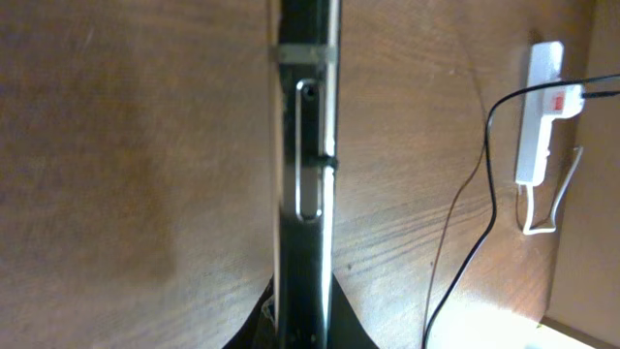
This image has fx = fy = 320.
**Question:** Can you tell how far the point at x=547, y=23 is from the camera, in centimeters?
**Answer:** I'd say 47.3 cm.

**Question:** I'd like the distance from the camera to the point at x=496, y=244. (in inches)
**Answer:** The depth is 18.2 in.

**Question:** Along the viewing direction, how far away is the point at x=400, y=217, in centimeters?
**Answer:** 28.1 cm from the camera.

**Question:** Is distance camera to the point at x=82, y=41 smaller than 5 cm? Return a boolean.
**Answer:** false

